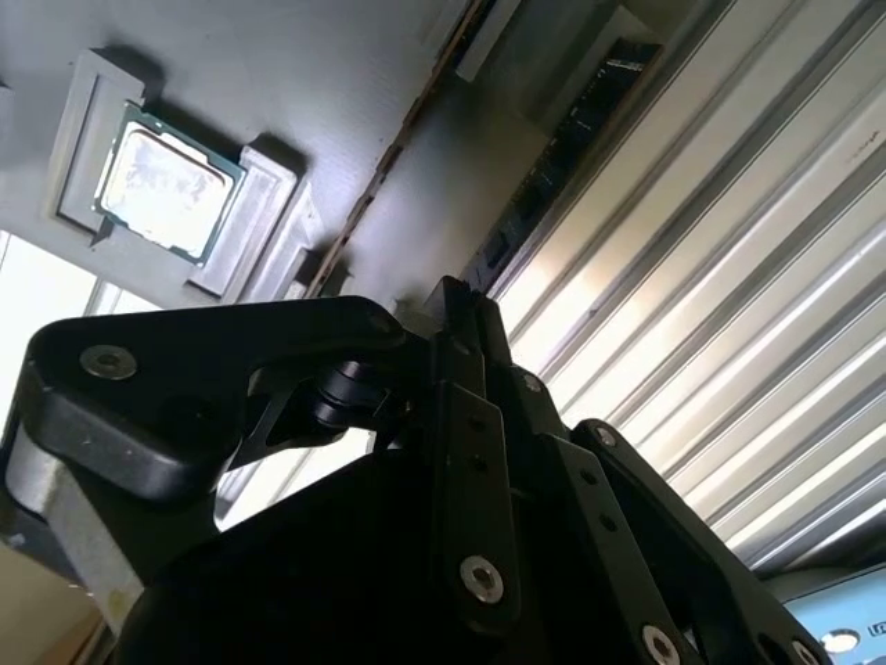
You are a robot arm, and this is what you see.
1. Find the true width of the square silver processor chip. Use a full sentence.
Measured across, the square silver processor chip comes to 3.4 centimeters.
